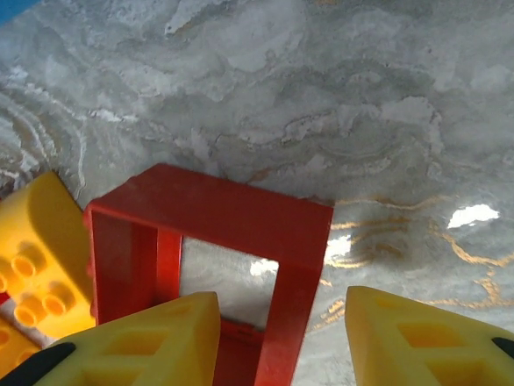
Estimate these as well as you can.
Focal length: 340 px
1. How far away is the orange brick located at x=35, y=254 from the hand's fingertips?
8.2 cm.
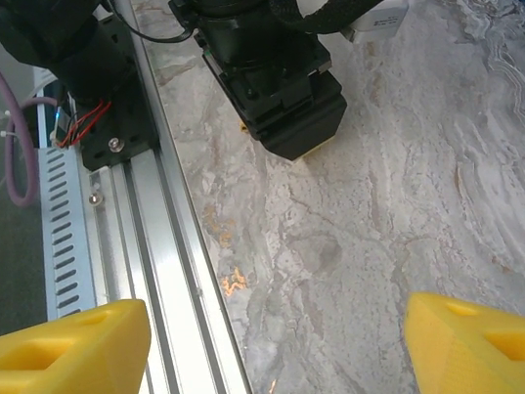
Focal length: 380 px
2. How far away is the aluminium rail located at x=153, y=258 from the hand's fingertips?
21.4 cm.
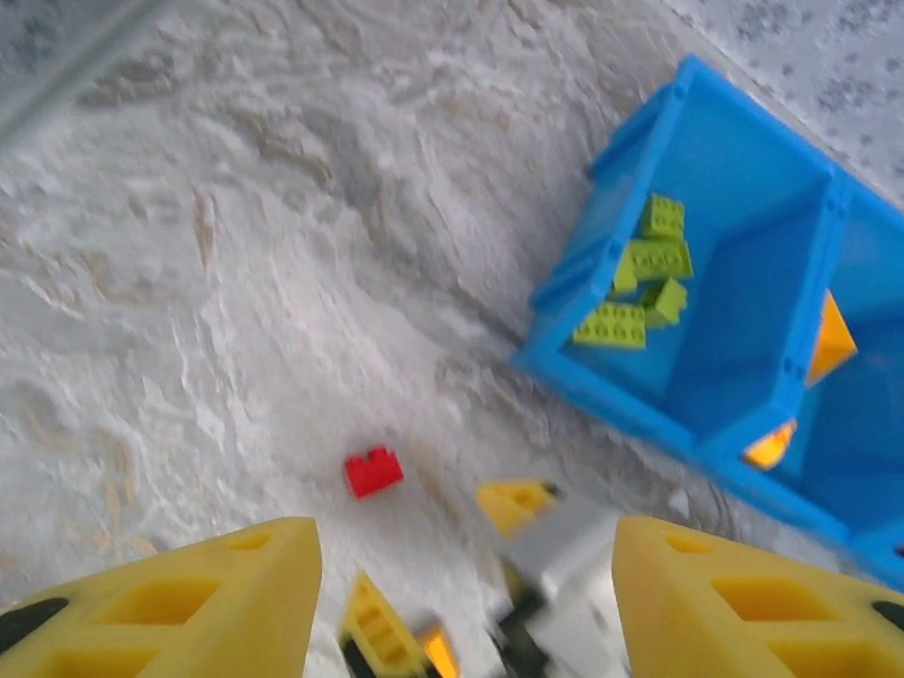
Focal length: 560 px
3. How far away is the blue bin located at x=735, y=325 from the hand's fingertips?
38.6 cm.
